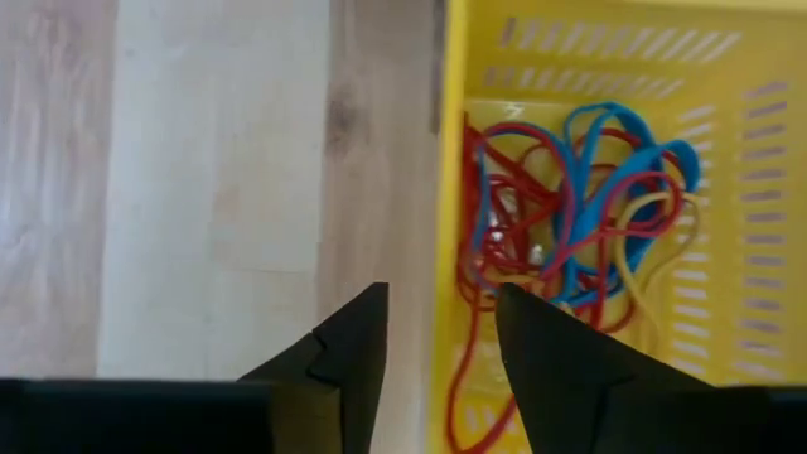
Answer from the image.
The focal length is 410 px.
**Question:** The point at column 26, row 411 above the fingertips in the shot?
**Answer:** No.

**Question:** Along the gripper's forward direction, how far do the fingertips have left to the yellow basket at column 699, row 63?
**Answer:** Depth-wise, along the approach, the yellow basket at column 699, row 63 lies in front of the fingers by 5.6cm.

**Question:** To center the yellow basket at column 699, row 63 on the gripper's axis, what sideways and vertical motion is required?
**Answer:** The sideways and vertical offset from the gripper's axis to the yellow basket at column 699, row 63 is 9.1cm to the right and 6.0cm up.

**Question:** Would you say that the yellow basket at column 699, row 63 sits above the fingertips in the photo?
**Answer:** Yes.

